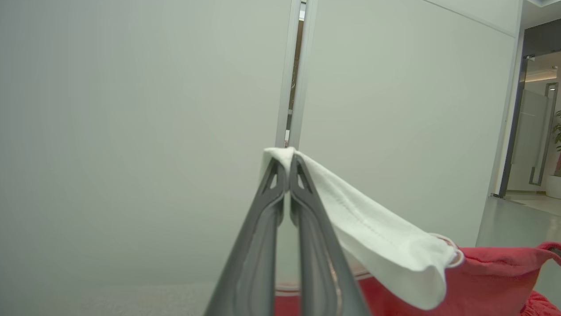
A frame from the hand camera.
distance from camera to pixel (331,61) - 71.2 centimeters
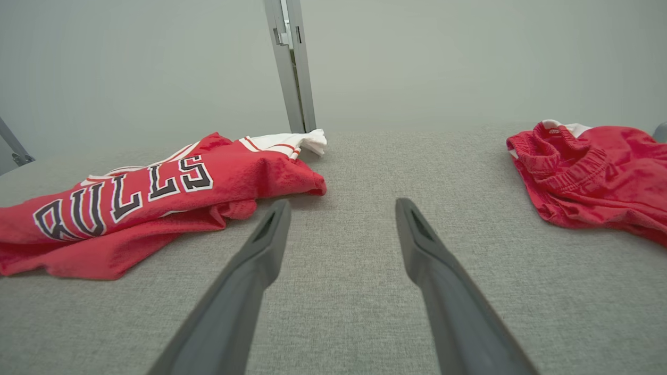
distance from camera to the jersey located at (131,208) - 21.6 centimeters
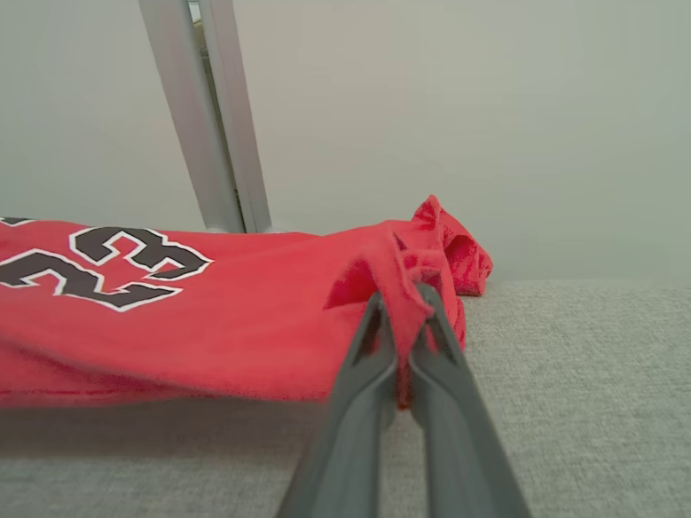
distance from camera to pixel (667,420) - 13.9 centimeters
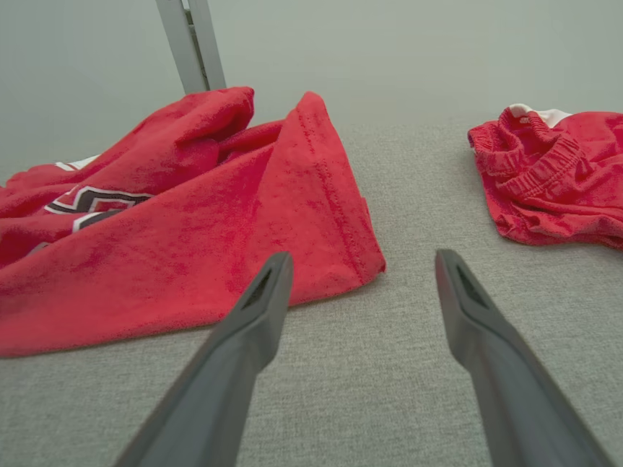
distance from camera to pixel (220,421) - 6.5 centimeters
